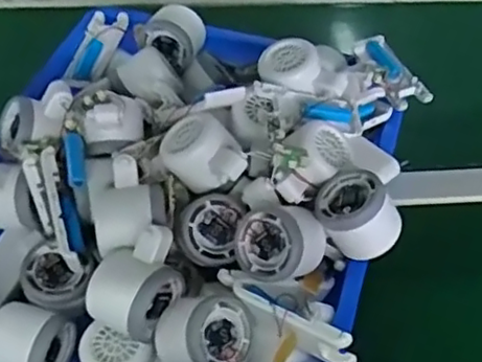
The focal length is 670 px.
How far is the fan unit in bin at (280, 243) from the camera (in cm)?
53.5
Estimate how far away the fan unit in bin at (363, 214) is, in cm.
54.9
